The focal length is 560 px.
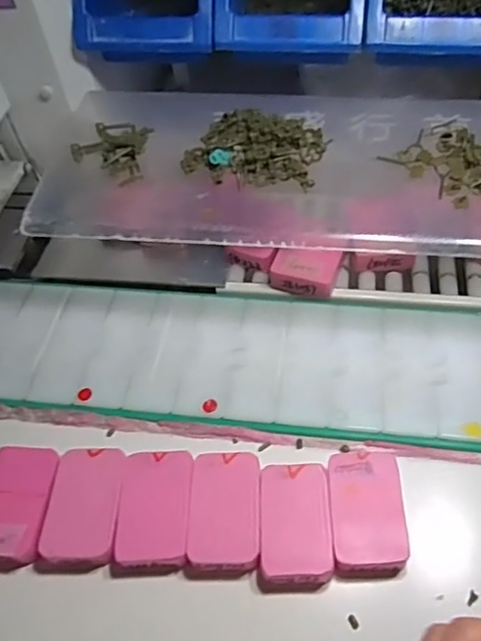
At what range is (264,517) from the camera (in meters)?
0.35

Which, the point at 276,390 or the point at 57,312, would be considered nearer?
the point at 276,390

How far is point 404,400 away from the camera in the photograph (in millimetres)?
405

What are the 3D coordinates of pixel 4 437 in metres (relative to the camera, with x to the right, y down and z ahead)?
(-0.173, 0.087, 0.425)

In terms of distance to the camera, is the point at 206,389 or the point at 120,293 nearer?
the point at 206,389

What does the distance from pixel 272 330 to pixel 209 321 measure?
53mm

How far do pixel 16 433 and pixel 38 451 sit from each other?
1.62 inches

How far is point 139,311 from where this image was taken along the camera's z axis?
0.48 meters

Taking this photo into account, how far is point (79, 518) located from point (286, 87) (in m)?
0.48

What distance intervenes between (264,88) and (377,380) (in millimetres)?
377

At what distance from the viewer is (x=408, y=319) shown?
17.51 inches

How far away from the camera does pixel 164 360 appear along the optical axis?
445 millimetres

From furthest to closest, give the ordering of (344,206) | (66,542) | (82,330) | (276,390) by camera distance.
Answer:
(344,206), (82,330), (276,390), (66,542)

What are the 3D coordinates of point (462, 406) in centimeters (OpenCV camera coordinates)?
(16.1, 6.2, 39.6)

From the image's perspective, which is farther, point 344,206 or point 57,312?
point 344,206

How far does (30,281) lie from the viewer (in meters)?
0.51

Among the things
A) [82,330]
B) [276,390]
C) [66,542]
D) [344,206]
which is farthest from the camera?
[344,206]

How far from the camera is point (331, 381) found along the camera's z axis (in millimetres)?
420

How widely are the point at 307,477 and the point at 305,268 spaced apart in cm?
17.7

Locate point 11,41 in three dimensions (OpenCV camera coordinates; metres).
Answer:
(-0.196, -0.240, 0.502)

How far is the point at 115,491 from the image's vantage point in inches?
14.59

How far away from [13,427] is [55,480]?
73 millimetres

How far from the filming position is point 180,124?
562 mm
